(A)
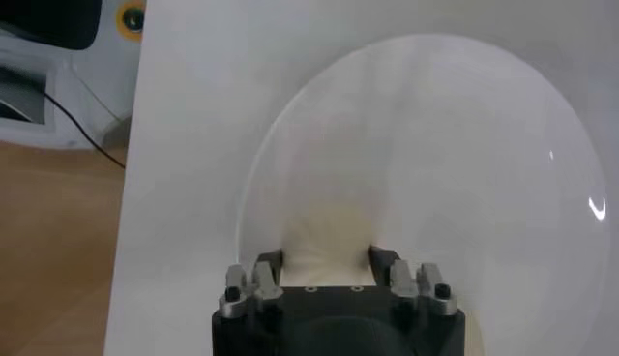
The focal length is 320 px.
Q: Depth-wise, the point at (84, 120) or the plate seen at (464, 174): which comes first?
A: The plate seen at (464, 174)
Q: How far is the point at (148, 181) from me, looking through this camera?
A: 23.4 cm
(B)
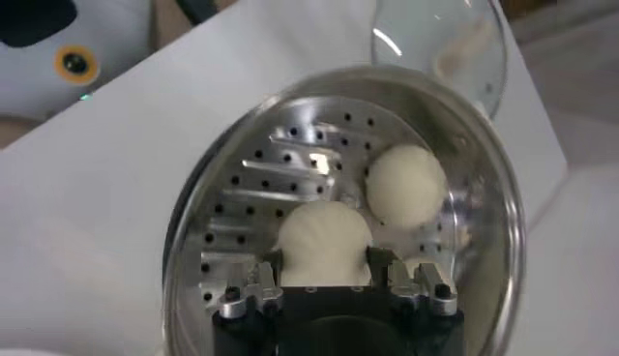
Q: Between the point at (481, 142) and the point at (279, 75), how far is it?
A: 26.2 cm
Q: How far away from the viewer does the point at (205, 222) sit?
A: 24.1 cm
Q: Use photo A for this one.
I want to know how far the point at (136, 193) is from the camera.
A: 23.2 cm
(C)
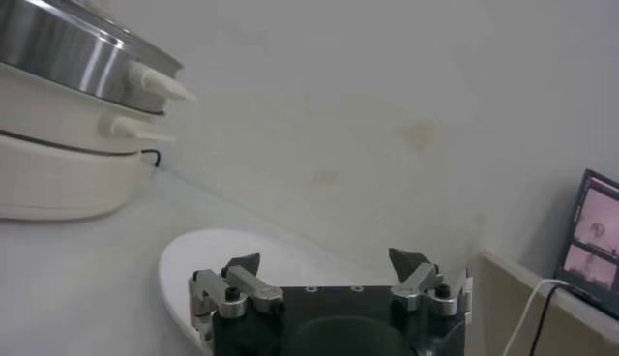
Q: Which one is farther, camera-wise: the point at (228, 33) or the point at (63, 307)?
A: The point at (228, 33)
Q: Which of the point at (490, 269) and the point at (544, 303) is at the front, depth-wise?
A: The point at (544, 303)
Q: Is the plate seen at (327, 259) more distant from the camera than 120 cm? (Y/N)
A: N
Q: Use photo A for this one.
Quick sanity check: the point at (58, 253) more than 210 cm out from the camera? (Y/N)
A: N
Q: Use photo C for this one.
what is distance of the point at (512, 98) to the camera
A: 69.3 cm
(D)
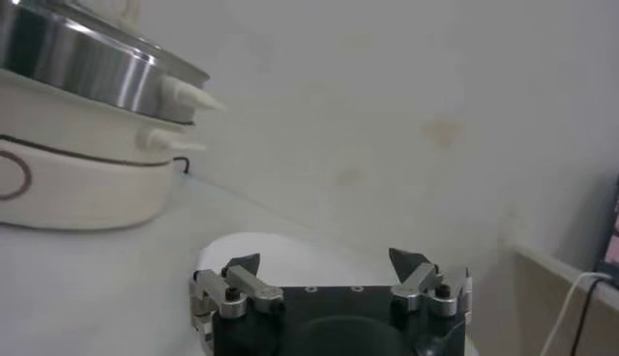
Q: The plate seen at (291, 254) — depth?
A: 50.1 cm
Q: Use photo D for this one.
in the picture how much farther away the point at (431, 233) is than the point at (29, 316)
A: 49.0 cm
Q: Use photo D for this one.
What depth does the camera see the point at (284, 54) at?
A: 71.5 cm
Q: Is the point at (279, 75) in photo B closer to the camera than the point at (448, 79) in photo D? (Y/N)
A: Y
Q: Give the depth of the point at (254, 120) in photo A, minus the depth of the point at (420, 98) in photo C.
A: -45.2 cm
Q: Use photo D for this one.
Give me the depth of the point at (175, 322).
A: 28.4 cm
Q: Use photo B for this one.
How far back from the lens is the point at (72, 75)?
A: 73.1 cm
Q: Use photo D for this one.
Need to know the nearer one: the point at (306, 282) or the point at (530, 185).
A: The point at (306, 282)
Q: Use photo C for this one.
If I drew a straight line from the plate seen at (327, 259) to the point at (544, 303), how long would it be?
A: 37.1 cm
